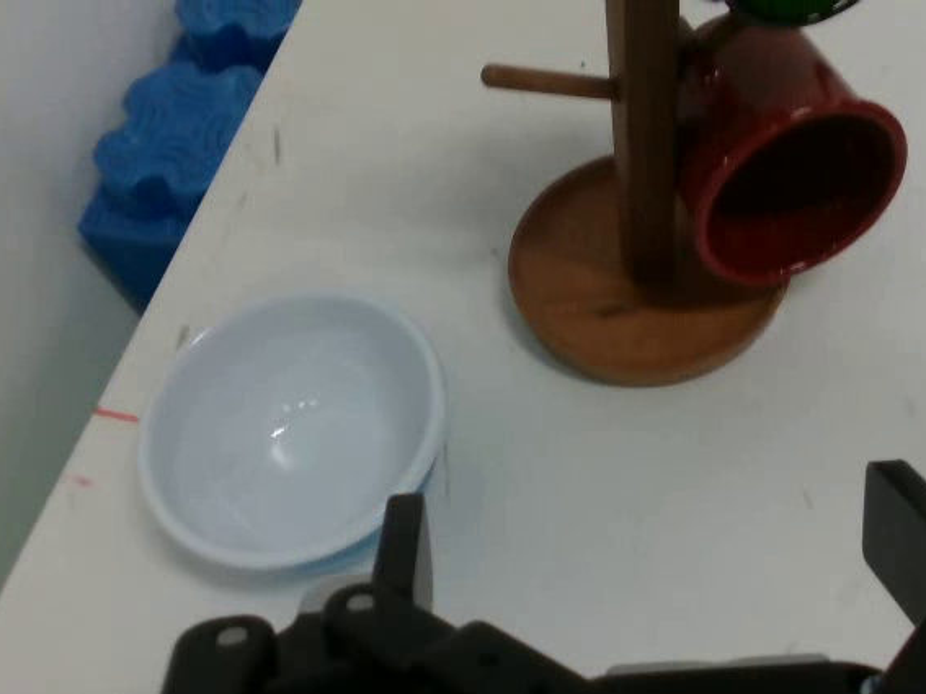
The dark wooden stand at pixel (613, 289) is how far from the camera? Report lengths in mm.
510 mm

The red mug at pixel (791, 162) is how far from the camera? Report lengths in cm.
47.8 cm

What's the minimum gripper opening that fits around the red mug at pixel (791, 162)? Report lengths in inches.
3.9 in

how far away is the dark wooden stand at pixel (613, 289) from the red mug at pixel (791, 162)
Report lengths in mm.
104 mm

